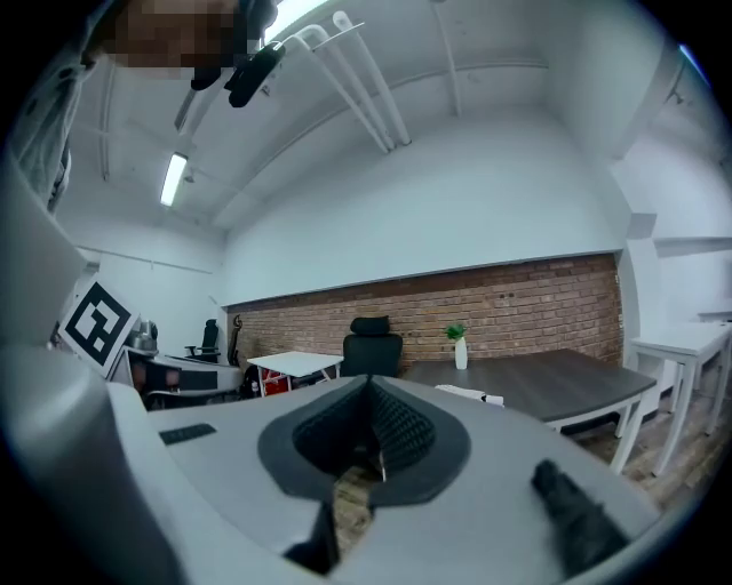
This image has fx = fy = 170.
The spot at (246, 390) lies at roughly 2.01 metres from the camera.
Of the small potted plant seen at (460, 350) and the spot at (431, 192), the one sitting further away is the spot at (431, 192).
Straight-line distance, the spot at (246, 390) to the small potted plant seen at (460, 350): 2.78 metres.
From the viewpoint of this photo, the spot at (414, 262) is 1.28 metres away.
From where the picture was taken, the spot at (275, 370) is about 1.17 metres away.
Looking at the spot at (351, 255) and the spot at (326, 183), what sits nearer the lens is the spot at (351, 255).
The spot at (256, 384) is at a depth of 2.07 metres.
